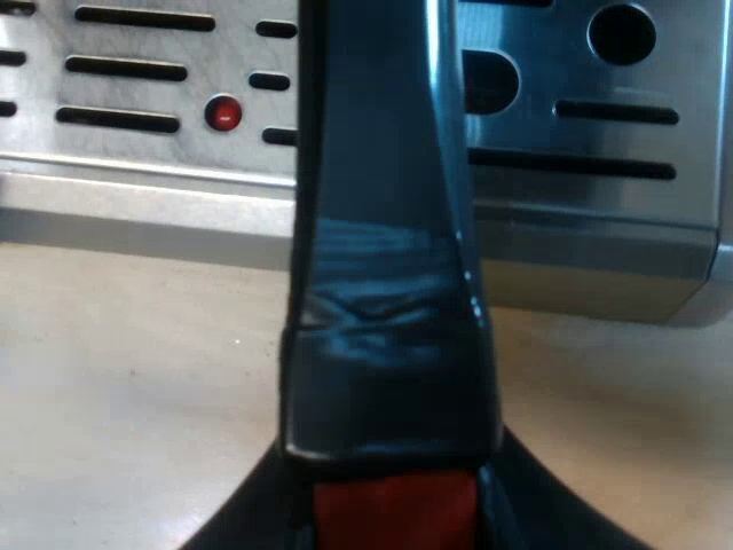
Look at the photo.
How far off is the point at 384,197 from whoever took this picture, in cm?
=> Approx. 8.6 centimeters.
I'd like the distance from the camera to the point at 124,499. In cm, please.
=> Approx. 24.7 centimeters.
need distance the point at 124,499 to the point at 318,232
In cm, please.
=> Approx. 19.8 centimeters.
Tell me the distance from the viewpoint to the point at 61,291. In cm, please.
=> Approx. 25.7 centimeters.
